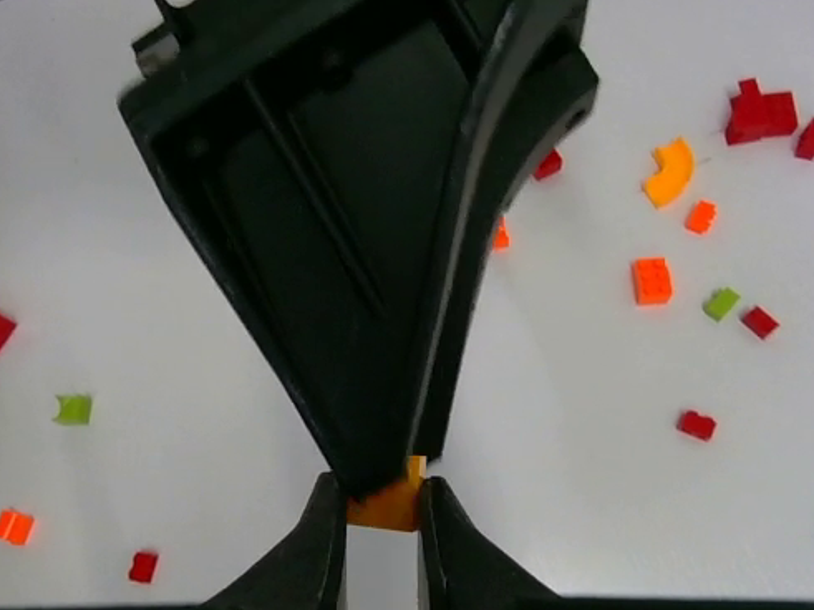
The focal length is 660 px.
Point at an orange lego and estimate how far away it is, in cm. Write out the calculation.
Pixel: (654, 289)
Edges: (649, 259), (655, 304)
Span in pixels = √((655 − 649)² + (304 − 259)²) = 45 px
Actual span ≈ 2.5 cm
Distance from the camera = focal length × actual span ÷ span in pixels = 660 × 2.5 ÷ 45 = 36.7 cm
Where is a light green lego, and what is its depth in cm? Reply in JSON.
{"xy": [720, 305], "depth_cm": 34.6}
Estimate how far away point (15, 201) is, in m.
0.435
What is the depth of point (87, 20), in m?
0.471
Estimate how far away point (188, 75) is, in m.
0.112
